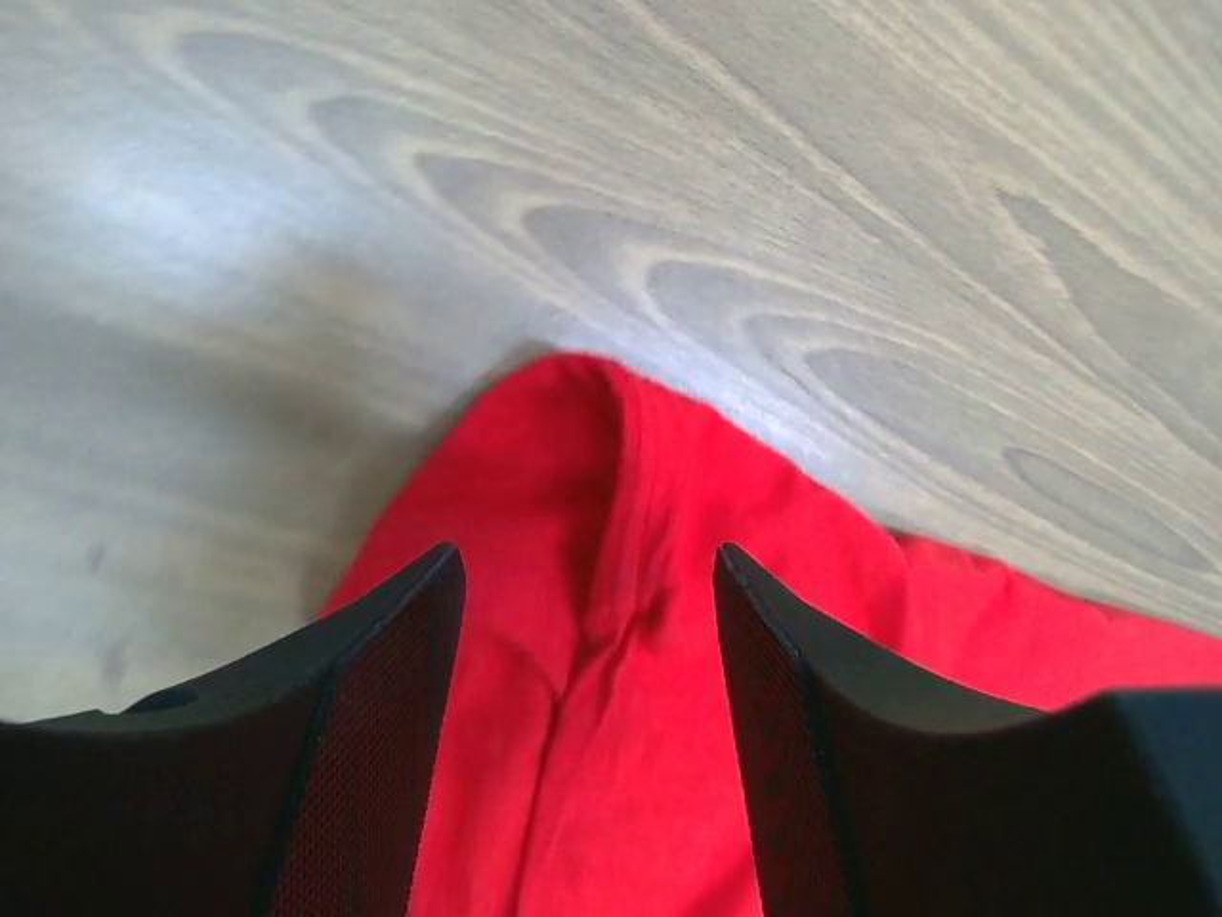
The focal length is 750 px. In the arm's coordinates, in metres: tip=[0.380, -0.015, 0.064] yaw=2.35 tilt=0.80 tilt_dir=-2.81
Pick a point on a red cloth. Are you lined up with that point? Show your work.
Red cloth: pixel (587, 488)
Going straight down, the gripper lands at: (517, 513)
Gap right in the image ≈ 0.018 m
Gap up in the image ≈ 0.006 m
Image right, in the arm's axes = (cos(yaw), sin(yaw)) = (cos(2.35), sin(2.35)) = (-0.703, 0.711)
Image up, in the arm's axes = (-sin(yaw), cos(yaw)) = (-0.711, -0.703)
Move = gap right × image right + gap up × image up = 0.018 × (-0.703, 0.711) + 0.006 × (-0.711, -0.703) = (-0.017, 0.009) m
Target = tip + move = (0.380, -0.015) + (-0.017, 0.009) = (0.363, -0.006) m
Distance to move = √((-0.017)² + 0.009²) = 0.019 m
Lined up (within 0.02 m)? 0.019 < 0.02, so yes
